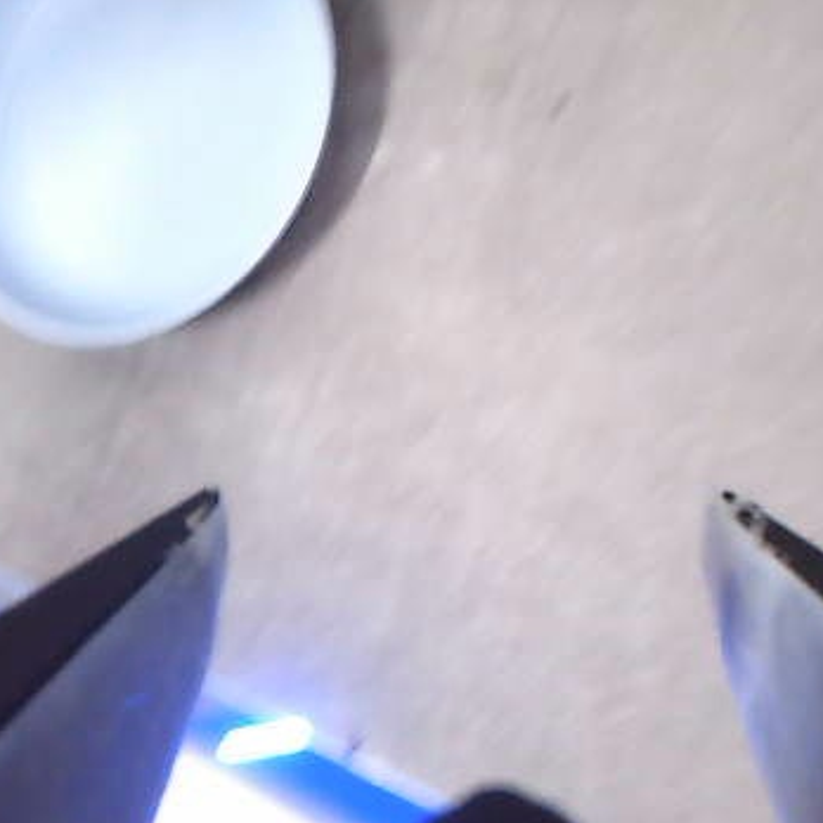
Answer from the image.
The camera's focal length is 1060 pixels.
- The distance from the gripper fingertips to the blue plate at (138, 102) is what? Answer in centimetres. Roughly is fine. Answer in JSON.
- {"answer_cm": 40}
